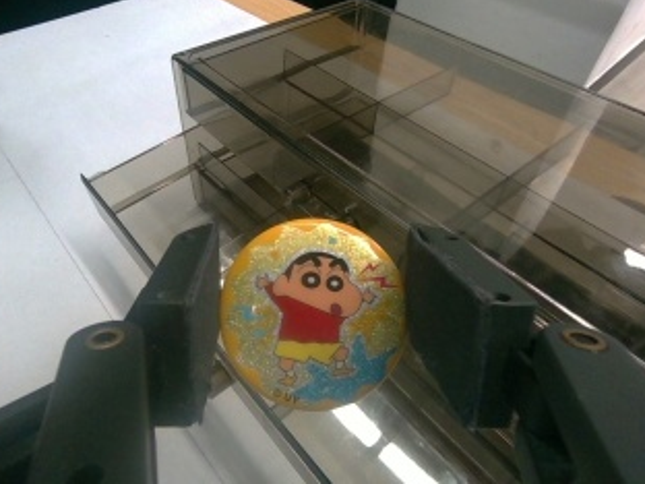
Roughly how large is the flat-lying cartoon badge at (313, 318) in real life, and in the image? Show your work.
Actual size ≈ 3.6 cm
Endpoints: (313, 220), (313, 408)
Size in pixels = 408 - 220 = 188 px
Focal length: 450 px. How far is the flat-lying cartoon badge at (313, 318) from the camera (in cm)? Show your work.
Distance = focal length * actual size / size in pixels = 450 * 3.6 / 188 = 8.6 cm
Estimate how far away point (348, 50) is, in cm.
27.7
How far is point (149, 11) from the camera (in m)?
0.51
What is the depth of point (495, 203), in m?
0.17
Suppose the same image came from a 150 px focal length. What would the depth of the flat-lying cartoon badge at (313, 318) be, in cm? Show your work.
Distance = focal length * actual size / size in pixels = 150 * 3.6 / 188 = 2.9 cm
